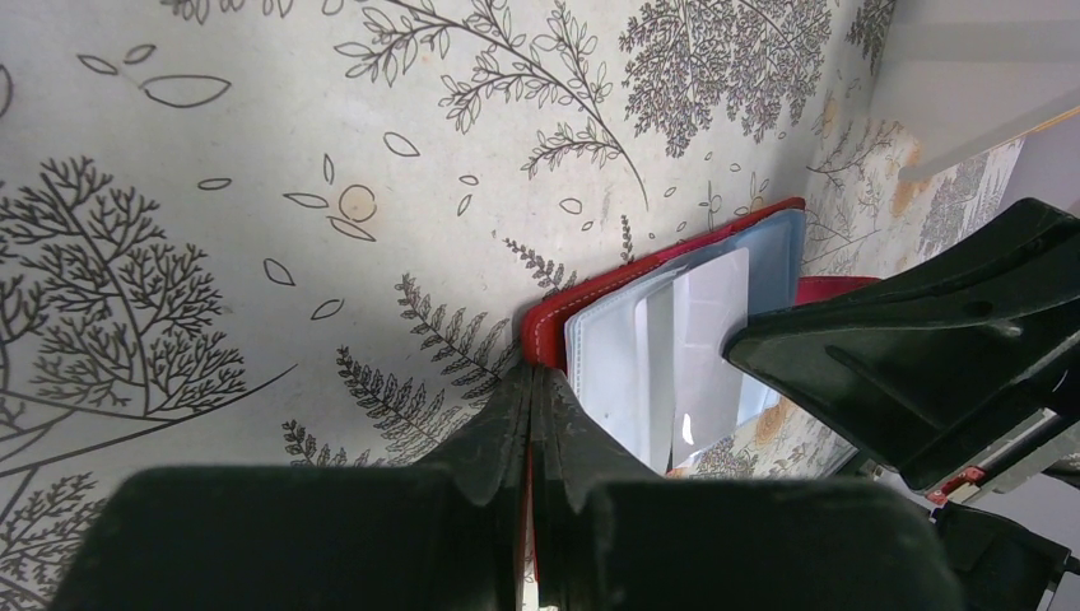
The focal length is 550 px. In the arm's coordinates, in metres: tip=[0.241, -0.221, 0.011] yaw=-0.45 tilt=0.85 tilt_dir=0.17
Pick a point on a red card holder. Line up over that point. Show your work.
Red card holder: pixel (545, 318)
Where the gripper would land: (523, 373)
Gap right in the picture ≈ 0.004 m
Gap up in the picture ≈ 0.017 m
Picture right, in the arm's axes = (cos(yaw), sin(yaw)) = (cos(-0.45), sin(-0.45)) = (0.900, -0.435)
Picture up, in the arm's axes = (-sin(yaw), cos(yaw)) = (0.435, 0.900)
Move = gap right × picture right + gap up × picture up = 0.004 × (0.900, -0.435) + 0.017 × (0.435, 0.900) = (0.011, 0.014) m
New position = tip + move = (0.241, -0.221) + (0.011, 0.014) = (0.252, -0.207) m
Length of the move = √(0.011² + 0.014²) = 0.018 m
Lined up before moving (within 0.02 m)? 0.018 < 0.02, so yes
